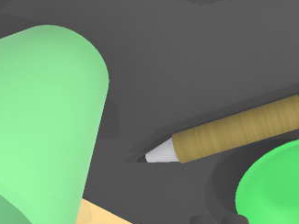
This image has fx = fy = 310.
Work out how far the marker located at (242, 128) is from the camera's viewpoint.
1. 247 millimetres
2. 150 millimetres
2
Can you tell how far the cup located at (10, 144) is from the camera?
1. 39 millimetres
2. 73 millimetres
2
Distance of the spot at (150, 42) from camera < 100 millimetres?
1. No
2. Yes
1
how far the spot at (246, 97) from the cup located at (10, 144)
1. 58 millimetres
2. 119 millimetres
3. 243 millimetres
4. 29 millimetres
2
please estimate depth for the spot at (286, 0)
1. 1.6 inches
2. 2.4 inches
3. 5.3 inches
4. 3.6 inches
3
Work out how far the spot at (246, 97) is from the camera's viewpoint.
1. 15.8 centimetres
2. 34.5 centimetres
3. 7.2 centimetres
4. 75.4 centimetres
1
